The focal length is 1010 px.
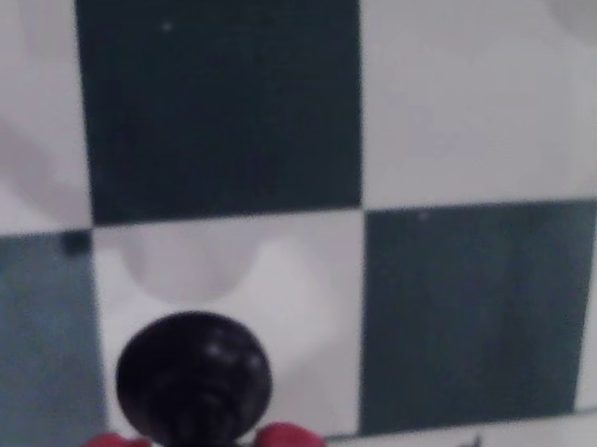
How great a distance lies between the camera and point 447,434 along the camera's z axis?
154 mm

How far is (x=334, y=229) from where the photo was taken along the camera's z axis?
13.9 cm

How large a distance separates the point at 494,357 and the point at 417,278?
1.9 cm

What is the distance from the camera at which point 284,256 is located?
13.9cm

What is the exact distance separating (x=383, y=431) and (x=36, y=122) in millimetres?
70

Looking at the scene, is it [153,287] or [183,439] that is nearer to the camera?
[183,439]

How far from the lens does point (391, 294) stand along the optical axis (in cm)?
14.4

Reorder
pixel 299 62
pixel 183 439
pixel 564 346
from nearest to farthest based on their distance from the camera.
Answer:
pixel 183 439, pixel 299 62, pixel 564 346

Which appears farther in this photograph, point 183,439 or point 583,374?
point 583,374

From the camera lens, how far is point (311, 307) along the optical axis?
14.2cm

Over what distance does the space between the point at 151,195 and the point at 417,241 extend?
0.038 metres

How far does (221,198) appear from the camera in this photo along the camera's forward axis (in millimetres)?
135

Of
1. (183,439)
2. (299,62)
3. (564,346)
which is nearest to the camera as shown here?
(183,439)

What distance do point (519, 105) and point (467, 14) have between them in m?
0.015

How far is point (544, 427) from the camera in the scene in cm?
15.6

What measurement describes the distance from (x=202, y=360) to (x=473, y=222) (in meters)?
0.049

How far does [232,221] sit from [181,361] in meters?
0.028

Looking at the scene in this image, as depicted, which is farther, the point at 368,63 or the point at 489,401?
the point at 489,401

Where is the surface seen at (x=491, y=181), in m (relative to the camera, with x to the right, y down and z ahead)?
(0.028, -0.006, 0.140)

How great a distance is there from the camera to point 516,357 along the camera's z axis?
151mm

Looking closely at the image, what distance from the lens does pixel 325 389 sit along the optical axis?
0.147 m

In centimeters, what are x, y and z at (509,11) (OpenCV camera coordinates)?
(3.0, -2.9, 13.1)

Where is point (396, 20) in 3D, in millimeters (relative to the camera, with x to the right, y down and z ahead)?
(13, -27, 130)
